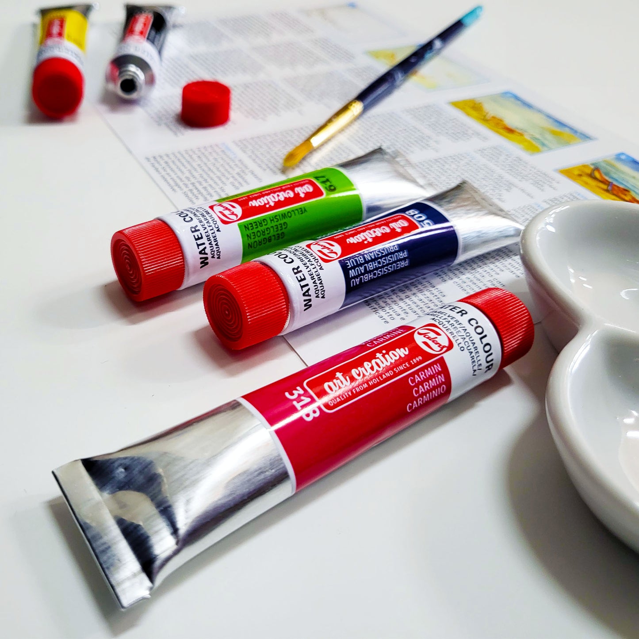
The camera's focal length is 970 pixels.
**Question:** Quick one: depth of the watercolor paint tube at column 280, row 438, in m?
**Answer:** 0.193 meters

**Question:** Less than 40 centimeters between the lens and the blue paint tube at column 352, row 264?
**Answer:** yep

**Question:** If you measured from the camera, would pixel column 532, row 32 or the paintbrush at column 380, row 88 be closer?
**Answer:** the paintbrush at column 380, row 88

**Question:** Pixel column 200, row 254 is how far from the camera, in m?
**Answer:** 0.236 meters

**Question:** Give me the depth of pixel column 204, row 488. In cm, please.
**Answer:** 18.6 centimeters

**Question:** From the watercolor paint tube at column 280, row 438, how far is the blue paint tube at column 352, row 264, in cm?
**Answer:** 5.8 centimeters

